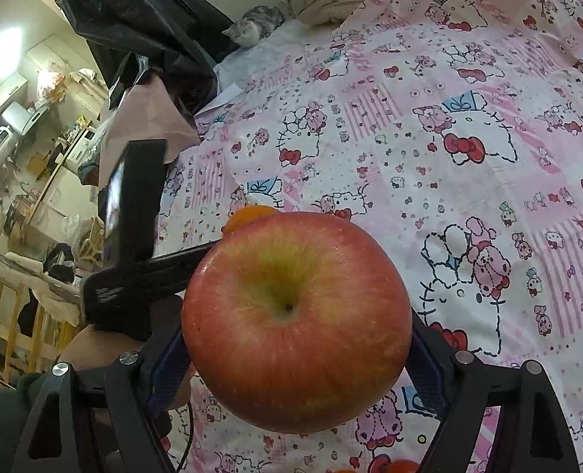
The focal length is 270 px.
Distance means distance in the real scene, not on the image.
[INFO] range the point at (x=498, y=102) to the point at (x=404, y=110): 141 millimeters
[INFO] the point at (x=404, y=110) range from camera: 326 millimeters
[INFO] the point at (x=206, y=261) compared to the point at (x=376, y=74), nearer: the point at (x=206, y=261)
